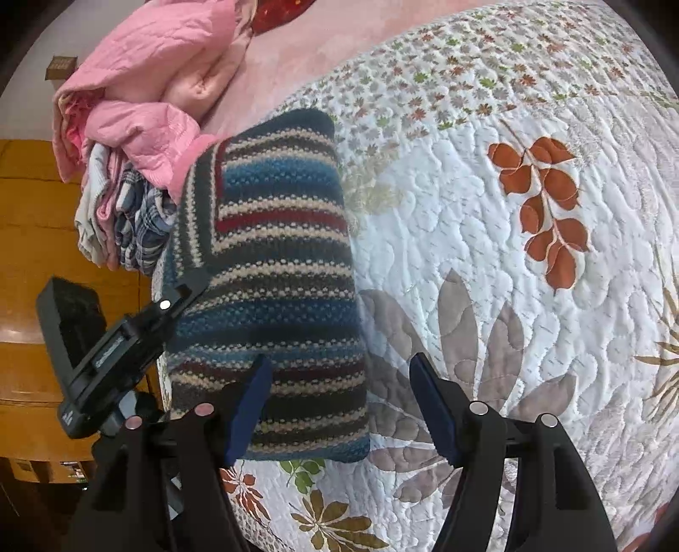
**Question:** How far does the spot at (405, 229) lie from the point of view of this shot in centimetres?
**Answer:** 17.7

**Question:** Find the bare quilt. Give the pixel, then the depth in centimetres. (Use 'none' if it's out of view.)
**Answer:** (488, 238), 14.0cm

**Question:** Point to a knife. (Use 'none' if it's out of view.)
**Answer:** none

